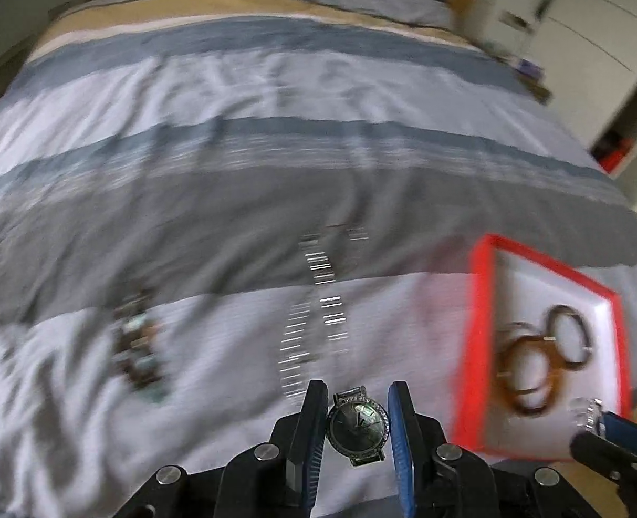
<question>What's the depth to the silver watch at pixel <356, 422> in inches?</question>
<answer>4.3 in</answer>
<question>how far away is the surface at <382, 57> from the camera in this shot
Answer in inches.</question>
<answer>25.6 in</answer>
<question>Let me know whether the surface at <249, 415> is farther from the camera than 5 in.</question>
<answer>yes</answer>
<question>Where along the depth axis is the surface at <556, 360>, counting from the camera in inches?</question>
<answer>9.9 in</answer>
<question>Checking: how far is the surface at <439, 413> from my camera right now in inches?</question>
<answer>8.6 in</answer>
<question>What's the z-distance of the surface at <443, 309> from the camera in inches?</question>
<answer>10.7 in</answer>
<question>How long would a straight line from the silver watch at pixel <356, 422> to the surface at <249, 415> be in inches?</question>
<answer>4.7 in</answer>
<question>Check whether the distance from the camera to the surface at <480, 47> is below 26 in.</question>
<answer>no</answer>
